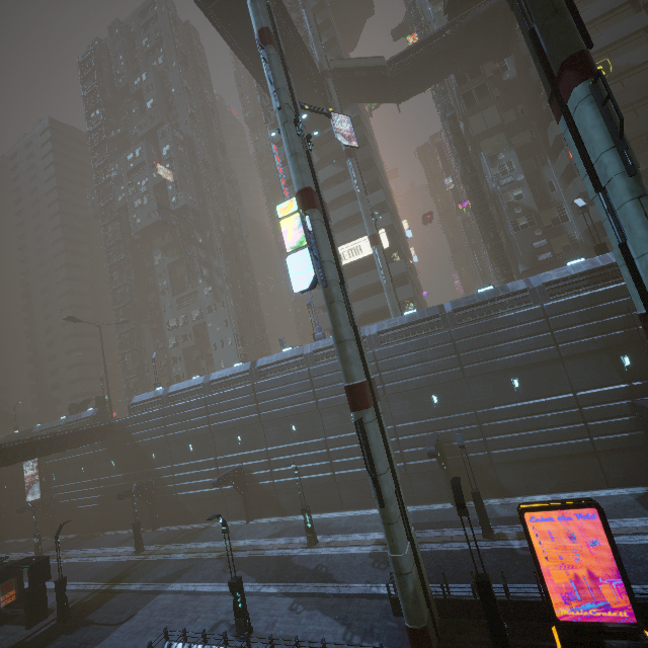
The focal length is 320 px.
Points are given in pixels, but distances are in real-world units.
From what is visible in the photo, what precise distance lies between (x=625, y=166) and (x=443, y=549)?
19.4 metres

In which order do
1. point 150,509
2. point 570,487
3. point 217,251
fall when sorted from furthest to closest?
point 217,251, point 150,509, point 570,487

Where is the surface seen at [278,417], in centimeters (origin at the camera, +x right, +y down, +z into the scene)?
(-404, 840, 2906)

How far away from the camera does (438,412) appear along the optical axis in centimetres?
2405

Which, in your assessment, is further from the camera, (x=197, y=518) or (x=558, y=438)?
(x=197, y=518)

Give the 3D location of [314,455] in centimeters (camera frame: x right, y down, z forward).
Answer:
(-82, 1114, 2752)

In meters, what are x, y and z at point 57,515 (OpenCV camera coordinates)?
(-33.48, 24.08, 40.66)

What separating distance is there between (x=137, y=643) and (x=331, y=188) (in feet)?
141

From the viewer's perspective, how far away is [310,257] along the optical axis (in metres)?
15.2

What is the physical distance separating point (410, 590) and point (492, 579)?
18.8 ft

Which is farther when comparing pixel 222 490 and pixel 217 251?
pixel 217 251

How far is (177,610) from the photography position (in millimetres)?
18688

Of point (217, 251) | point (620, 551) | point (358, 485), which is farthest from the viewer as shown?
point (217, 251)

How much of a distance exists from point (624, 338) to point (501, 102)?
28930 millimetres

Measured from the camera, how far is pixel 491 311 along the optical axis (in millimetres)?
23375

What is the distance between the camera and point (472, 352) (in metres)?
23.2

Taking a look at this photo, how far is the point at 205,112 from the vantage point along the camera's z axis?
204 feet

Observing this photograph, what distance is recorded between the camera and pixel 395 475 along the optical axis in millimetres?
13406

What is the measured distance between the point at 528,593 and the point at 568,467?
10362 millimetres

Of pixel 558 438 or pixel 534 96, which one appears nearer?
pixel 558 438

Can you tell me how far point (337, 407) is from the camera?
1070 inches

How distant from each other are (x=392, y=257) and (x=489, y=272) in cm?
2391

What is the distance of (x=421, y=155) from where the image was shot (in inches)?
2958
